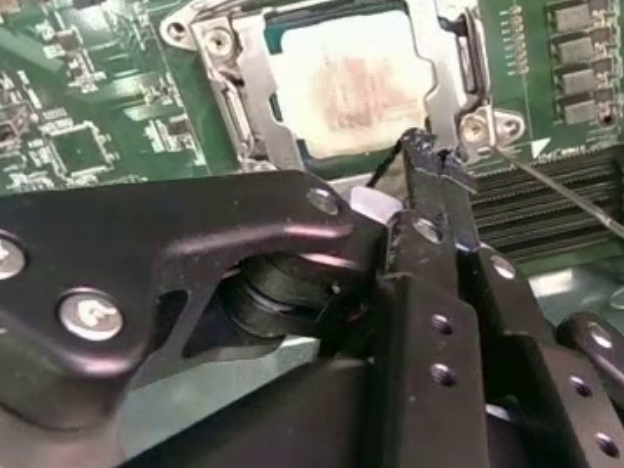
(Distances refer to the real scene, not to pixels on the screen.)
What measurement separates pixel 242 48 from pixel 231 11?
1.1 cm

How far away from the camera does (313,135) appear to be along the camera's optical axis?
0.219m

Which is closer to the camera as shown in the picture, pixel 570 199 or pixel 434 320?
pixel 434 320

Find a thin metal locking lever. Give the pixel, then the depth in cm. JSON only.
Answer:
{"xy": [574, 198], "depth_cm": 23.3}

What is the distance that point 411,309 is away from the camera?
91mm

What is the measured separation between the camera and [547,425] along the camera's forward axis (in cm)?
8.4

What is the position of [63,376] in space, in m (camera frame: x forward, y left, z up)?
(0.067, 0.023, -0.013)

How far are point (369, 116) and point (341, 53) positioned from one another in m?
0.022

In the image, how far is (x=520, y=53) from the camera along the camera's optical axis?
209mm

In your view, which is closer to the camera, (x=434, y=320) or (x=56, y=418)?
(x=56, y=418)

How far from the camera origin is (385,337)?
88 millimetres

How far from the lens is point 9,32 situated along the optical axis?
8.37 inches

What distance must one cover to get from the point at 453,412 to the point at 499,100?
6.39 inches

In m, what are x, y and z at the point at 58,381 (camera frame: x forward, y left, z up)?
(0.067, 0.024, -0.014)

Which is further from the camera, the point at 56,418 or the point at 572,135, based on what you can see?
the point at 572,135

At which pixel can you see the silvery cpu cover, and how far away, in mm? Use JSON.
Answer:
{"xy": [222, 68], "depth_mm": 212}

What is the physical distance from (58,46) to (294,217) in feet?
0.467

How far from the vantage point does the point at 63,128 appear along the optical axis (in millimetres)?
229

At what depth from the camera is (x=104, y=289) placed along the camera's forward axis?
7.6 centimetres
